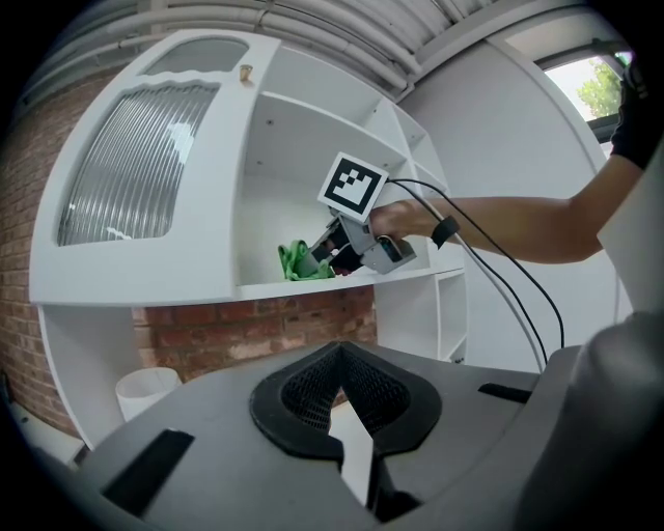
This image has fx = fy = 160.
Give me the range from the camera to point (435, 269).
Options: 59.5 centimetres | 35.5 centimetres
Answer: 35.5 centimetres
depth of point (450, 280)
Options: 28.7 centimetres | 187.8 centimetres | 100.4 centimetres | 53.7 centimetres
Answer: 53.7 centimetres
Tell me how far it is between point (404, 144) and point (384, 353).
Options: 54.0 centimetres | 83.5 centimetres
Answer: 54.0 centimetres
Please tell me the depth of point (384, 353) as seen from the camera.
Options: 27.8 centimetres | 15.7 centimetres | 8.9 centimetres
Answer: 8.9 centimetres
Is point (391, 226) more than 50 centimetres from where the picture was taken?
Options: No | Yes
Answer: No
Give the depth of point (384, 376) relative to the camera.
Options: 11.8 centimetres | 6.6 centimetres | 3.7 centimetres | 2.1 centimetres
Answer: 6.6 centimetres
